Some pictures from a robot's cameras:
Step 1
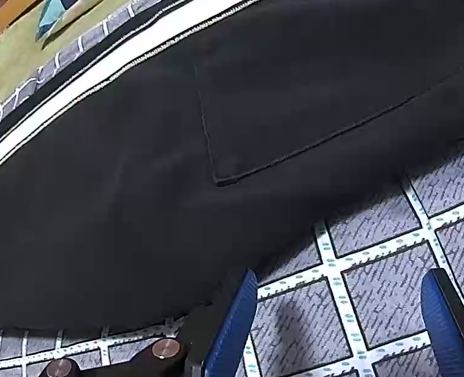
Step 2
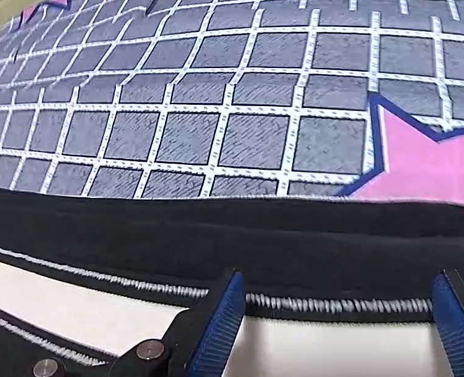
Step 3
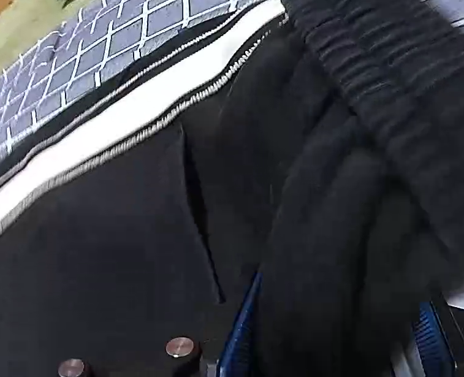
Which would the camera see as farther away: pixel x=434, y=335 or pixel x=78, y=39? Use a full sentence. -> Of pixel x=434, y=335 and pixel x=78, y=39, the more remote from the camera is pixel x=78, y=39.
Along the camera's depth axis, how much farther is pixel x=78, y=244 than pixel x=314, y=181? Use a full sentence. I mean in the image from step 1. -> Behind pixel x=314, y=181, at a greater camera distance, sits pixel x=78, y=244, by 1.6 in.
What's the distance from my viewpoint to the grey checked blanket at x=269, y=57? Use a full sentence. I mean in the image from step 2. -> Judging by eye, the grey checked blanket at x=269, y=57 is 9.5 in from the camera.
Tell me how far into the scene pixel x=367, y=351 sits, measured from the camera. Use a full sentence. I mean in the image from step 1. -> The camera sees pixel x=367, y=351 at a depth of 4.8 in.
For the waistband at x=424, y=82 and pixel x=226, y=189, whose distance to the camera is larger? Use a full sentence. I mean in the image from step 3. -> Between the waistband at x=424, y=82 and pixel x=226, y=189, the object deeper in the scene is pixel x=226, y=189.
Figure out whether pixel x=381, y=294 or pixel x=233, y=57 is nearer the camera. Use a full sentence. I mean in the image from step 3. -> Comparing pixel x=233, y=57 with pixel x=381, y=294, the nearer to the camera is pixel x=381, y=294.
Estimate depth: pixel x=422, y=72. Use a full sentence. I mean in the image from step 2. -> Pixel x=422, y=72 has a depth from the camera of 8.0 in.
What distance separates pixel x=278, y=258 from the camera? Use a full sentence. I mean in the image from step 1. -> Seen from the camera, pixel x=278, y=258 lies at a depth of 6.4 in.
